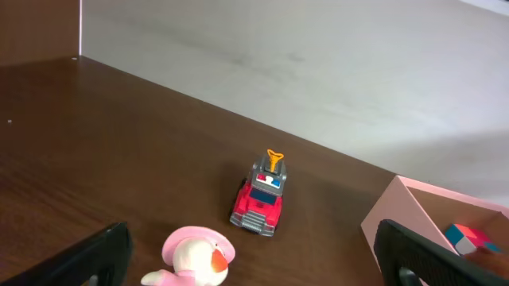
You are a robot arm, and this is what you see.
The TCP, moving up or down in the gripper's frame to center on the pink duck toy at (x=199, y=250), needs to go 0.109 m down.
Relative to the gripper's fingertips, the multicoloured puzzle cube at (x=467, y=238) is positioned 0.302 m right, 0.209 m down and 0.197 m forward.
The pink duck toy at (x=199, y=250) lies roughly 0.148 m from the fingertips.
